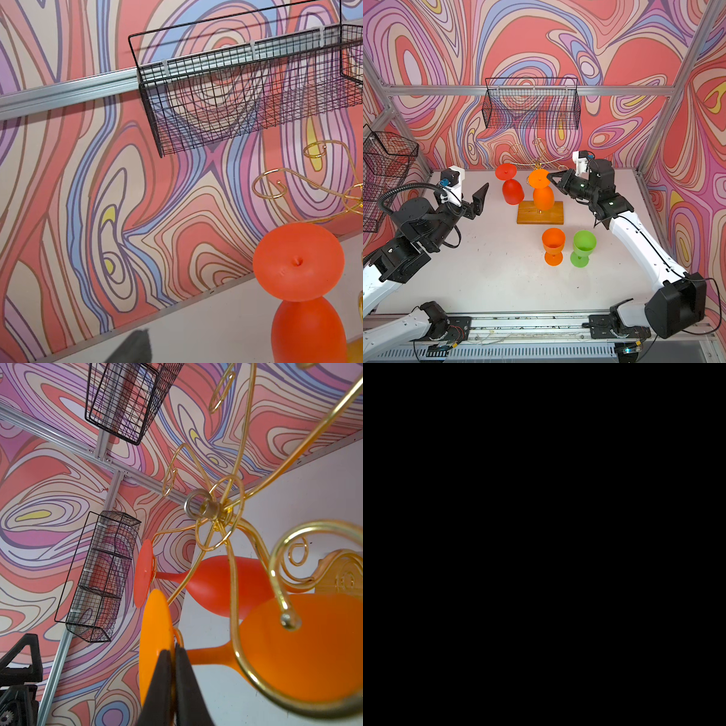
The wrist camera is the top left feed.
the point at 227,107 to the point at 319,74 dist (inches): 8
the point at 203,256 depth estimate (inches): 27
the point at 227,107 range from camera (inches): 23
range to the point at 283,107 (inches): 24
the point at 299,44 camera range (inches): 20
the point at 116,345 distance from viewpoint (inches): 27
